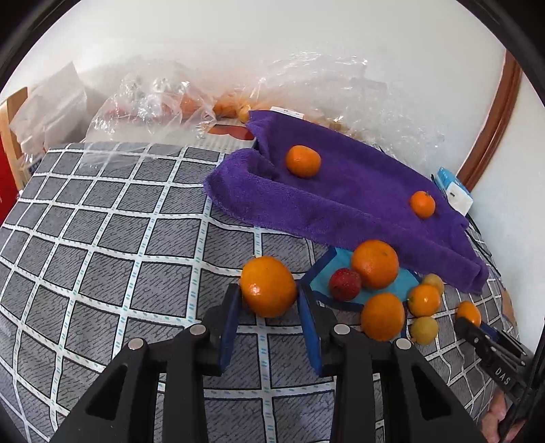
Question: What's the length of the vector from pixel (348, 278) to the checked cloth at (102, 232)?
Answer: ~18.3 cm

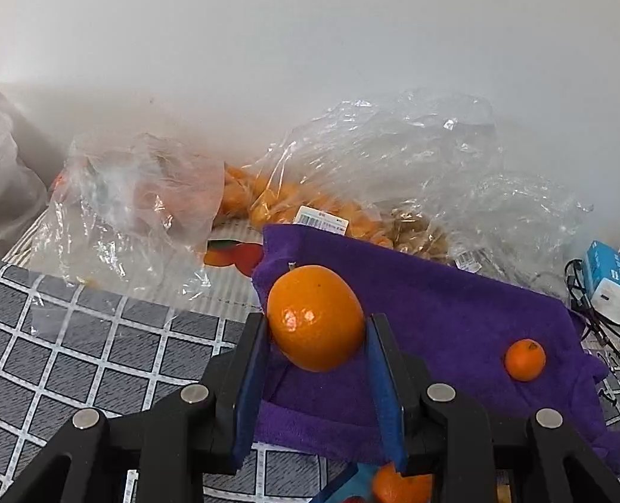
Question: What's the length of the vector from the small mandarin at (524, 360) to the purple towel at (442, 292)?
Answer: ~11.6 cm

